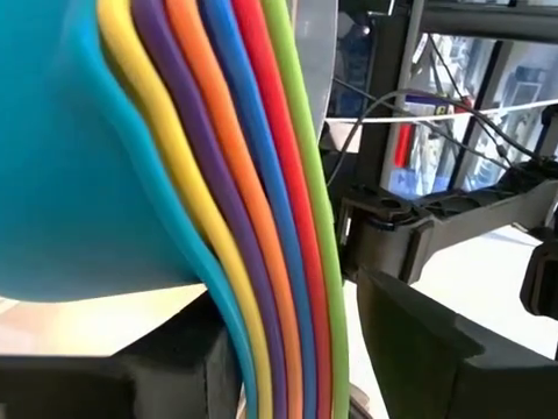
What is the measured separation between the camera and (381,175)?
2.579 ft

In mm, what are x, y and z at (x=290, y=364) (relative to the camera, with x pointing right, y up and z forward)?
(2, -36, 87)

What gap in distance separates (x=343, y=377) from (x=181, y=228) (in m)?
0.05

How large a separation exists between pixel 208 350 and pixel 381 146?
0.76 metres

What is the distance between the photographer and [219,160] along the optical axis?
72 mm

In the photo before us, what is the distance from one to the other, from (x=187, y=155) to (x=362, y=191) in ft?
0.98

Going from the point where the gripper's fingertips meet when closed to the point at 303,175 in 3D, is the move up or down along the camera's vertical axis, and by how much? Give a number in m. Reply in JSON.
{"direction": "up", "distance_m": 0.027}

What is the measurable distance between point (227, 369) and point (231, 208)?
31 mm

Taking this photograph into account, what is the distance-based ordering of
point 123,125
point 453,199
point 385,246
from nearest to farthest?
1. point 123,125
2. point 385,246
3. point 453,199

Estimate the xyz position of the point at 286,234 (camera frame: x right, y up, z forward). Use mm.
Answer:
(2, -5, 81)

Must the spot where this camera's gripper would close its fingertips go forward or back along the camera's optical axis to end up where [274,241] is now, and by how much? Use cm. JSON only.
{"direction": "back", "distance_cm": 2.9}

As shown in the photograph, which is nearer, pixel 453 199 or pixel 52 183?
pixel 52 183

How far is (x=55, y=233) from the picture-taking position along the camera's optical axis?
0.09 meters

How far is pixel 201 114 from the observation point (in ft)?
0.23

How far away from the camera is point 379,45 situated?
0.77 metres

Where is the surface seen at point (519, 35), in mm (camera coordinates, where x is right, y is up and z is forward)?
(457, 332, 729)

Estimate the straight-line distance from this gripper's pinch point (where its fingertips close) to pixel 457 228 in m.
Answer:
0.32

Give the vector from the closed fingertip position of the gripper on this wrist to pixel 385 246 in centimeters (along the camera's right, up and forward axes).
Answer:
(8.5, -1.2, 22.1)

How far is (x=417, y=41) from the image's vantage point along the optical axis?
76.4cm

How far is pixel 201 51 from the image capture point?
0.07m

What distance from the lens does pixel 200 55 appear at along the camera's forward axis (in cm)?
6.6

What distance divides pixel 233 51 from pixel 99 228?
0.05 metres

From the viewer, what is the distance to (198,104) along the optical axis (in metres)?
0.07

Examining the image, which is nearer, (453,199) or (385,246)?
(385,246)

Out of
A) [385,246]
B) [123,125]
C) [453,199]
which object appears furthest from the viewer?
[453,199]
